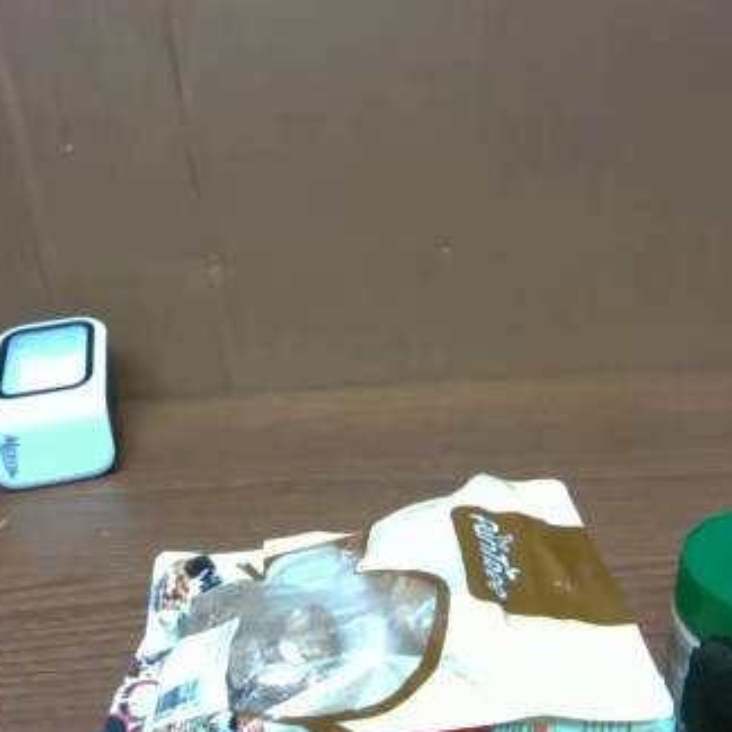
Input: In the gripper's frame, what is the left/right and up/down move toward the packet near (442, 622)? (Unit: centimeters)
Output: 3.8 centimeters to the right / 11.7 centimeters down.
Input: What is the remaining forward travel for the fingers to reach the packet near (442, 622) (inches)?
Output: 5.6 inches.
